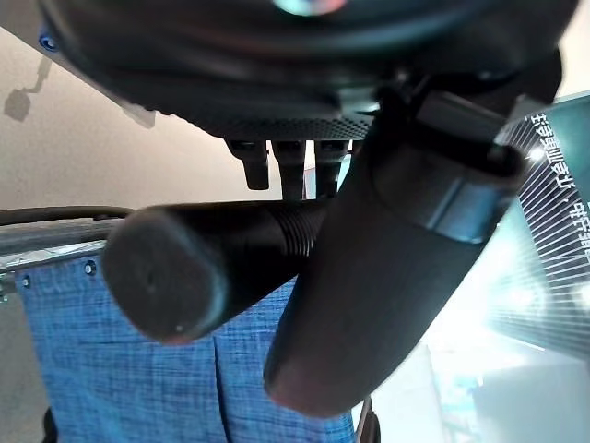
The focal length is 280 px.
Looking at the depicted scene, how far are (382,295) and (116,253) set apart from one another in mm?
56

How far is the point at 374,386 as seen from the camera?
7.1 cm

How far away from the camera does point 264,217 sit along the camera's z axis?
3.06 inches

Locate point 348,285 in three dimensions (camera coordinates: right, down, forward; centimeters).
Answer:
(0.9, 1.2, 6.2)

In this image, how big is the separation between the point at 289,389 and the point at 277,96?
0.236 ft

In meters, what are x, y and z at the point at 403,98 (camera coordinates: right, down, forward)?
(0.018, -0.027, 0.056)

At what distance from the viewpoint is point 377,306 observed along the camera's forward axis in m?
0.062

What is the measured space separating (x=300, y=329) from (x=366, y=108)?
5.4 cm

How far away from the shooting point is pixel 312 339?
67mm

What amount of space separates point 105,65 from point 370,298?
0.223 ft

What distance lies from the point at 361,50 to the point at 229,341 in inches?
10.99

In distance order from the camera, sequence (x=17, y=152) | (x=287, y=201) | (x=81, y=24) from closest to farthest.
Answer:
(x=81, y=24), (x=287, y=201), (x=17, y=152)

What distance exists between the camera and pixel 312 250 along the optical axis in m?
0.071

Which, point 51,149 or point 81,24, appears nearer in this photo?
point 81,24

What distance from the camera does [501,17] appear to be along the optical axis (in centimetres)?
4.4

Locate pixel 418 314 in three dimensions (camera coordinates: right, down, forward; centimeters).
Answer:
(2.4, 1.8, 6.1)

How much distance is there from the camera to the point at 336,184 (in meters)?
0.151

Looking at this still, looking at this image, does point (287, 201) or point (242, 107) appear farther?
point (287, 201)

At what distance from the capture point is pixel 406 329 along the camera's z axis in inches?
2.48

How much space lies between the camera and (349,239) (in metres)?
0.061

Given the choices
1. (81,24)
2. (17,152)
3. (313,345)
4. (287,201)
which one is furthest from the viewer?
(17,152)

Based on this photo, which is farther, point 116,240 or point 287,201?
point 287,201

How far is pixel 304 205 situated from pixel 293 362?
5.0 cm
